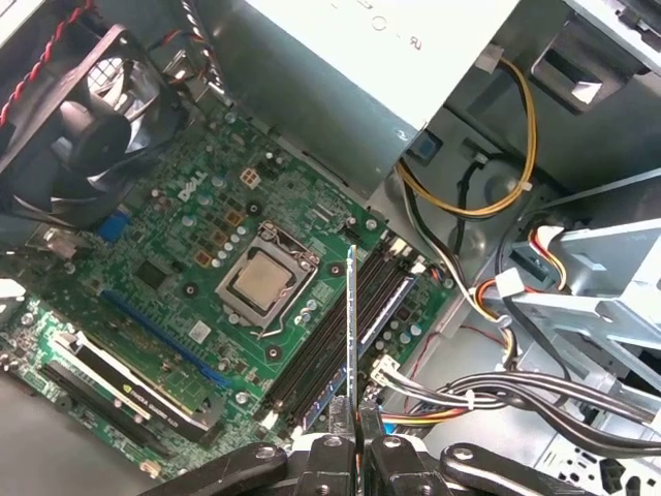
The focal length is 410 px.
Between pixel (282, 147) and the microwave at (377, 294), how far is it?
This photo doesn't show any microwave.
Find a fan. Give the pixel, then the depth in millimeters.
(93, 115), 188 millimetres
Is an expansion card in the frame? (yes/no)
Yes.
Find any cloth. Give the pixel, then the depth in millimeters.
The camera can't see the cloth from here.
